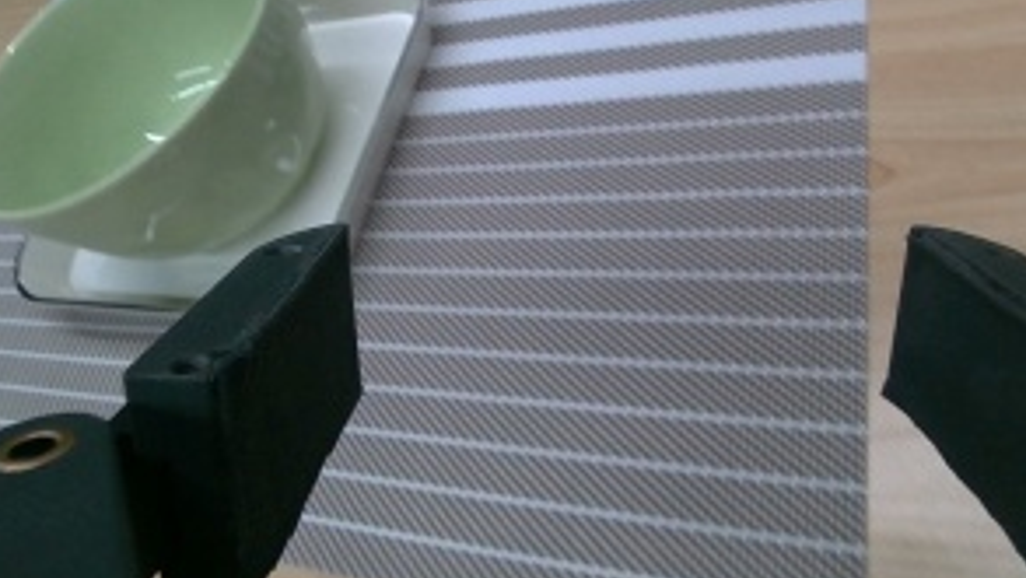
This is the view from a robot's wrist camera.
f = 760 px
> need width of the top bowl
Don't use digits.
one hundred three millimetres
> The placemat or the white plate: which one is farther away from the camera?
the white plate
